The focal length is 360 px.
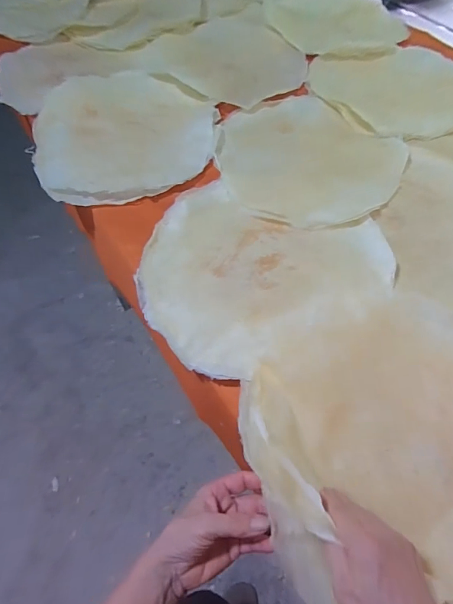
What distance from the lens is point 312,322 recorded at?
0.483m

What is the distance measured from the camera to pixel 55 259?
5.361 ft

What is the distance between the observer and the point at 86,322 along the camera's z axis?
1.372m

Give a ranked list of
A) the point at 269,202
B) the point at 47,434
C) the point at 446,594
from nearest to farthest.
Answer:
the point at 446,594 < the point at 269,202 < the point at 47,434

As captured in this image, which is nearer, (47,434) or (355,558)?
(355,558)

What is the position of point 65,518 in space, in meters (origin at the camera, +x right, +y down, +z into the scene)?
(-0.475, 0.641, 1.072)

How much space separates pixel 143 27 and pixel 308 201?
2.421ft

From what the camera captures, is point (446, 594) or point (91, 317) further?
point (91, 317)

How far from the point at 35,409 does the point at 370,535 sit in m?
1.221

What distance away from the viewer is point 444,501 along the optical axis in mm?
395

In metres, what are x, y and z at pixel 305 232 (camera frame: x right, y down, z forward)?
(0.130, -0.114, 0.595)

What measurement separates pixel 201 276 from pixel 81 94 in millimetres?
528

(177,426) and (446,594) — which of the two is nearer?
(446,594)

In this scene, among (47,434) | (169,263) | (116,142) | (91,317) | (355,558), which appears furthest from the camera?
(91,317)

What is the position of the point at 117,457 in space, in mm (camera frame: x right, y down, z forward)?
(-345, 492, 1145)

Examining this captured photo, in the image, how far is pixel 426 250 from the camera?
0.575 metres

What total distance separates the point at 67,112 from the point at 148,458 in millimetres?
984

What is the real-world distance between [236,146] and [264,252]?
0.259m

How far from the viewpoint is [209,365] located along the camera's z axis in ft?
1.528

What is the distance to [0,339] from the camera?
127.9 centimetres

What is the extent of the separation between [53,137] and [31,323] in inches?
31.24

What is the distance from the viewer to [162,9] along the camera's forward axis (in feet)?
3.322

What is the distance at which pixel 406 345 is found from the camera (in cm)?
46.9
